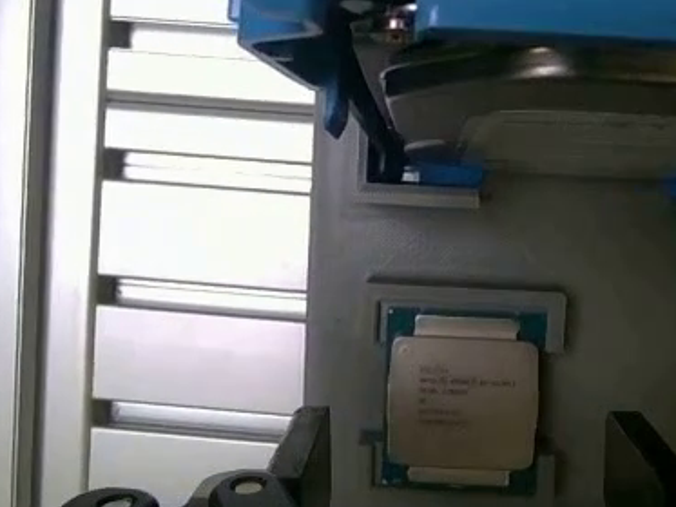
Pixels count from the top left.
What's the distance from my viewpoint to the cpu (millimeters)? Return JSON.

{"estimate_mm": 200}

